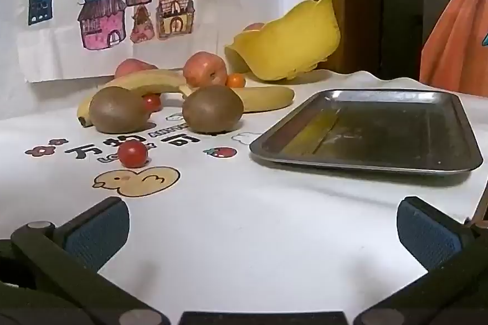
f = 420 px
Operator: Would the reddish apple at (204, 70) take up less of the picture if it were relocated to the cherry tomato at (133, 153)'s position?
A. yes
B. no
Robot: B
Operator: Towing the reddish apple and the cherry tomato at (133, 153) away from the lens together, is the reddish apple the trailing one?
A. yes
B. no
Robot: B
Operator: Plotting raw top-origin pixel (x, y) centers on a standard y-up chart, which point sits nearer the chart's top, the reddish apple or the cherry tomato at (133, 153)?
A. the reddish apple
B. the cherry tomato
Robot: B
